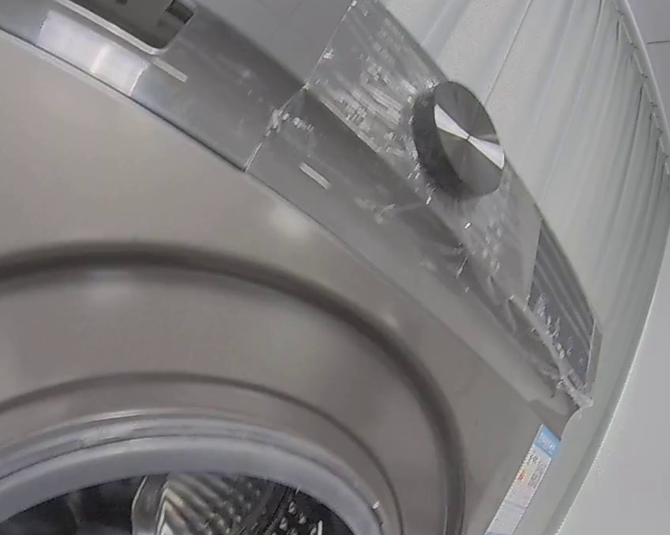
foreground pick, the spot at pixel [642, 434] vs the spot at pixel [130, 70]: the spot at pixel [130, 70]
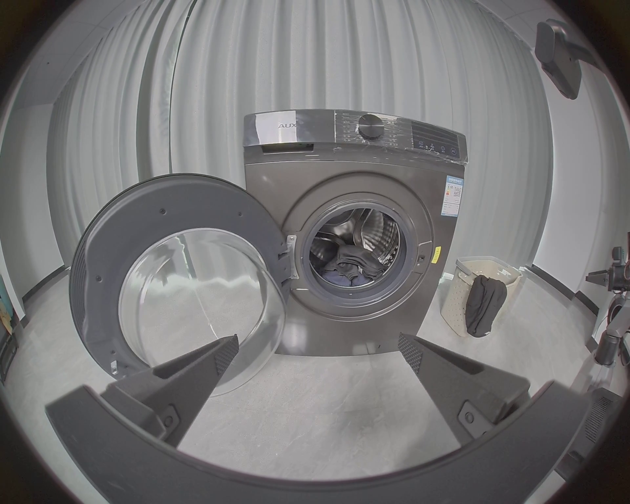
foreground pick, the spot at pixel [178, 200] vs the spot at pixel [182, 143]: the spot at pixel [178, 200]
